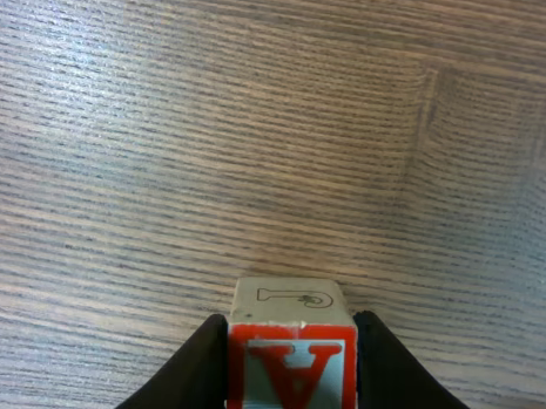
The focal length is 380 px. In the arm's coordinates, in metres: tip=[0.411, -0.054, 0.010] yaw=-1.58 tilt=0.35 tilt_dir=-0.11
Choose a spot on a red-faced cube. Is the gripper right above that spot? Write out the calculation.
Red-faced cube: at (294, 331)
Where the gripper would land: (289, 333)
Error right in the image ≈ 0.001 m
Error up in the image ≈ 0.007 m
Image right, in the arm's axes = (cos(yaw), sin(yaw)) = (cos(-1.58), sin(-1.58)) = (-0.009, -1.000)
Image up, in the arm's axes = (-sin(yaw), cos(yaw)) = (1.000, -0.009)
Move = error right × image right + error up × image up = 0.001 × (-0.009, -1.000) + 0.007 × (1.000, -0.009) = (0.007, -0.001) m
Target = tip + move = (0.411, -0.054) + (0.007, -0.001) = (0.418, -0.055) m
Distance to move = √(0.007² + (-0.001)²) = 0.007 m
Lined up (within 0.02 m)? 0.007 < 0.02, so yes
